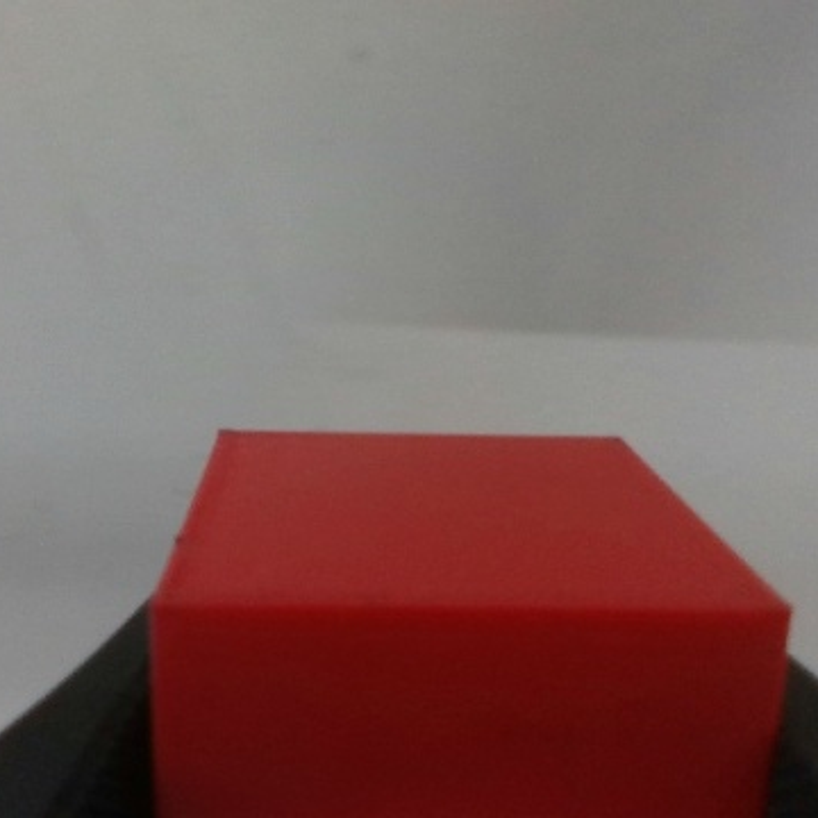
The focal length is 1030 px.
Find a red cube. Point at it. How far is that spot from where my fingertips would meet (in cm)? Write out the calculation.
Where the fingertips would meet: at (425, 680), depth ≈ 11.9 cm
Red cube: at (464, 625), depth ≈ 9.6 cm
Forward = object depth - fingertip depth = 9.6 - 11.9 = -2.3 cm
Right of the fingertips ≈ 0.2 cm
Down from the fingertips ≈ -1.1 cm
Total distance = sqrt(forward^2 + right^2 + down^2) = sqrt((-2.3)^2 + 0.2^2 + (-1.1)^2) = 2.6 cm
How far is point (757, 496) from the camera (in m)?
0.194
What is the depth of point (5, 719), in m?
0.210
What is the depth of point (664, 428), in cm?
19.2
